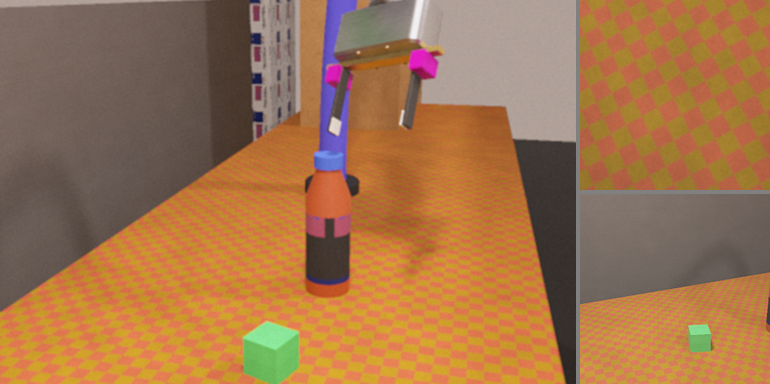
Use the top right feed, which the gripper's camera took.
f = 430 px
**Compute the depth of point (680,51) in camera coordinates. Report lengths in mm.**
345

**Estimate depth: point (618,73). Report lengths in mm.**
355

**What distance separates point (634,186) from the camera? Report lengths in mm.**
341

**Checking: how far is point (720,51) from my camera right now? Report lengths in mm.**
337

